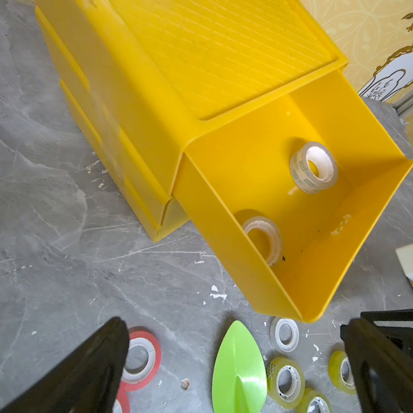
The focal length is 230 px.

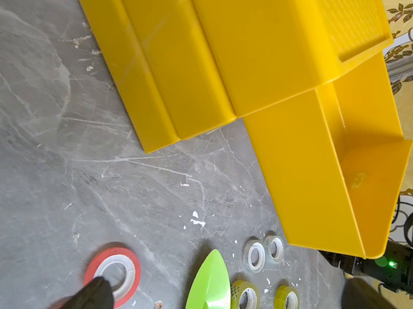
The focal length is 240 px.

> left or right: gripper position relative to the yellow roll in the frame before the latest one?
left
